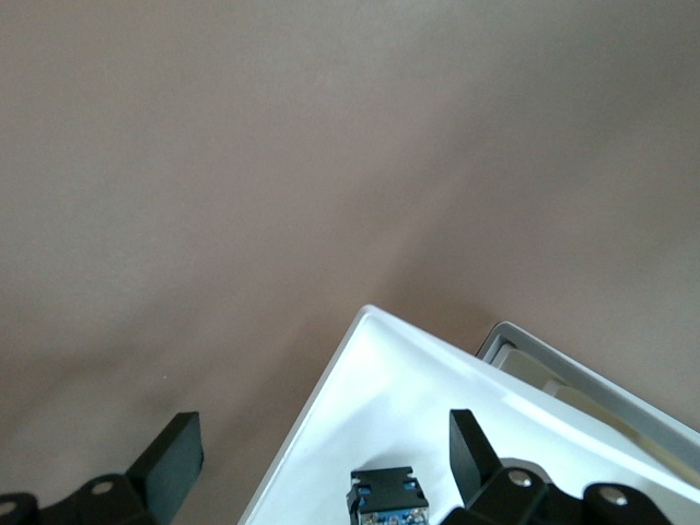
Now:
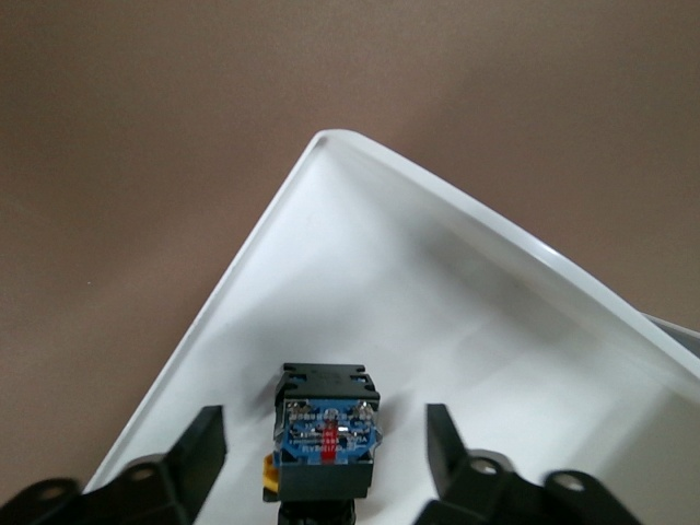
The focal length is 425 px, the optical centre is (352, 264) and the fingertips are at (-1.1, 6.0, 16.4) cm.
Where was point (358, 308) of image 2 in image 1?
[403, 424]
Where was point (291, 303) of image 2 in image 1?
[352, 431]
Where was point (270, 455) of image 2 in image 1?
out of view
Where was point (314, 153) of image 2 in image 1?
[362, 323]
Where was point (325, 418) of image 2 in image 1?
[390, 522]
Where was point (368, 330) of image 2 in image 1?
[412, 440]
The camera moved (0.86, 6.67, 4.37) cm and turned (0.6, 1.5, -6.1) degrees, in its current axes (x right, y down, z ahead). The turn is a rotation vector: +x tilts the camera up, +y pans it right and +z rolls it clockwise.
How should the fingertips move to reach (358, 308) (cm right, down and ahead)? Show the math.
In image 1: (403, 424)
Lens distortion: small
Corrected for the turn = (403, 424) rotated by (-0.6, -1.5, 6.1) degrees = (374, 433)
Shift in y = 433 − 308 = 125 px
Pixels from centre = 433 − 264 = 169 px
Depth = (focal length × move down − pixels from centre × move ahead) / shift = (425 × 6.67 − 169 × 4.37) / 125 = (2834.75 − 738.53) / 125 = 2096.22 / 125 = 16.8 cm
Right of the camera = (x − centre x) × depth / focal length = (358 − 352) × 16.8 / 425 = 0.2 cm
Down from the camera = (y − centre y) × depth / focal length = (308 − 264) × 16.8 / 425 = 1.7 cm
From the fingertips = (right, down, depth) − fingertips = (0.2, 1.7, 16.8) − (-1.1, 6.0, 16.4) = (1.3, -4.3, 0.4) cm
Would the fingertips close on that exact spot? no
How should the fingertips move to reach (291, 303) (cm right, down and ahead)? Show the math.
In image 1: (352, 431)
Lens distortion: small
Corrected for the turn = (352, 431) rotated by (-0.6, -1.5, 6.1) degrees = (323, 435)
Shift in y = 435 − 303 = 132 px
Pixels from centre = 435 − 264 = 171 px
Depth = (focal length × move down − pixels from centre × move ahead) / shift = (425 × 6.67 − 171 × 4.37) / 132 = (2834.75 − 747.27) / 132 = 2087.48 / 132 = 15.8 cm
Right of the camera = (x − centre x) × depth / focal length = (291 − 352) × 15.8 / 425 = -2.3 cm
Down from the camera = (y − centre y) × depth / focal length = (303 − 264) × 15.8 / 425 = 1.4 cm
From the fingertips = (right, down, depth) − fingertips = (-2.3, 1.4, 15.8) − (-1.1, 6.0, 16.4) = (-1.2, -4.6, -0.6) cm
Would the fingertips close on that exact spot? no
